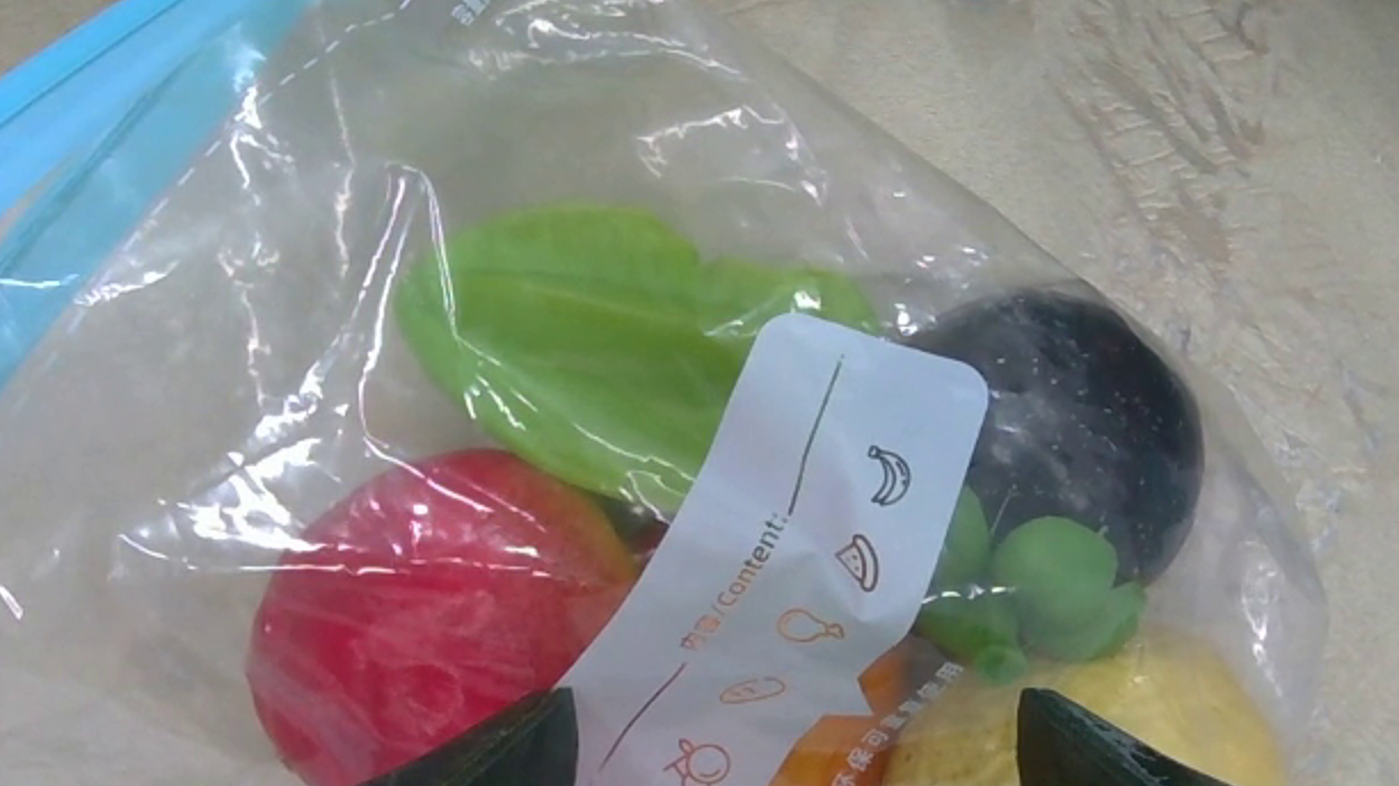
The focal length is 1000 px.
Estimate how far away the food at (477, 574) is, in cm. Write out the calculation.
True size: about 6.6 cm
Edges: (255, 692), (598, 510)
Apparent size = sqrt((598 - 255)^2 + (692 - 510)^2) = 388 px
Distance = focal length * true size / apparent size = 1000 * 6.6 / 388 = 17.0 cm
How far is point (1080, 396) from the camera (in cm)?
16.7
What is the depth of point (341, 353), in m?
0.224
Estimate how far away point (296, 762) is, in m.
0.173
